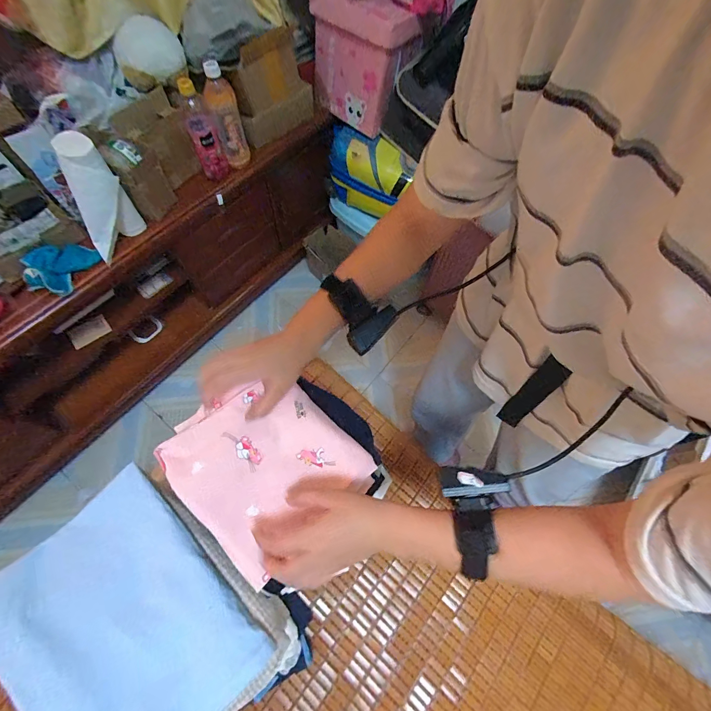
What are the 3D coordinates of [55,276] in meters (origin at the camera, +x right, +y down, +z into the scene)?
(-0.609, -0.161, 0.711)

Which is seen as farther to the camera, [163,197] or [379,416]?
[163,197]

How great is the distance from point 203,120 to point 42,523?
1275 millimetres

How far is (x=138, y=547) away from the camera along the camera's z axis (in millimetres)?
481

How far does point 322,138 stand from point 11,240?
808 millimetres

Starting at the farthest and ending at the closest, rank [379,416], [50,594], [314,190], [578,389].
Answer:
[314,190] → [379,416] → [50,594] → [578,389]

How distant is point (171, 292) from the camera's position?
107.6 cm

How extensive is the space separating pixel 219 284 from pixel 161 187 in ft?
1.440

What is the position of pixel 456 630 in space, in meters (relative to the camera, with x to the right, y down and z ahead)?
(0.168, 0.457, 0.582)

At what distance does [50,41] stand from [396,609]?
4.034 ft

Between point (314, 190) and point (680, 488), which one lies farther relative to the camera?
point (314, 190)

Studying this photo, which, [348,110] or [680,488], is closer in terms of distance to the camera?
[680,488]

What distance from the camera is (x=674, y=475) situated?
25.3 cm

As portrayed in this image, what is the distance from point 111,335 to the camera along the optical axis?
102.9cm

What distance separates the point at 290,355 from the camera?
415 millimetres

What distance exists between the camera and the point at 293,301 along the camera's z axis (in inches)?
60.53

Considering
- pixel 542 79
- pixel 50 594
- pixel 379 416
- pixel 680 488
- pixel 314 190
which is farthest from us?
pixel 314 190

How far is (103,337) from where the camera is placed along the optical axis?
1011 mm

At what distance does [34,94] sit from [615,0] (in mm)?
1102

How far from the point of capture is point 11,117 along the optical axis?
67.9 centimetres

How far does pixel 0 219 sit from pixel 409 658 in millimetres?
1079

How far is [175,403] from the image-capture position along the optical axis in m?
1.256

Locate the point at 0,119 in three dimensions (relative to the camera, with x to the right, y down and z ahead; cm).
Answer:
(-68.2, -45.4, 67.3)
